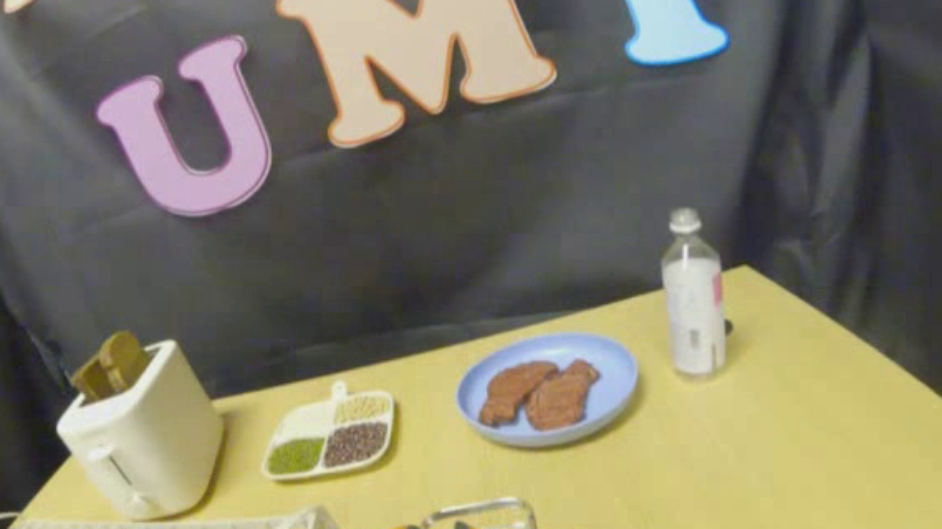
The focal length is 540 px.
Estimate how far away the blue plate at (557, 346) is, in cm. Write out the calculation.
Physical span ≈ 20.4 cm
Opposite edges: (463, 411), (636, 368)
Span in pixels = sqrt((636 - 463)^2 + (411 - 368)^2) = 178 px
Depth = focal length * physical span / span in pixels = 540 * 20.4 / 178 = 61.9 cm
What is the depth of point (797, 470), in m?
0.37
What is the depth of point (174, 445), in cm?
55.7
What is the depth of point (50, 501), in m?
0.65
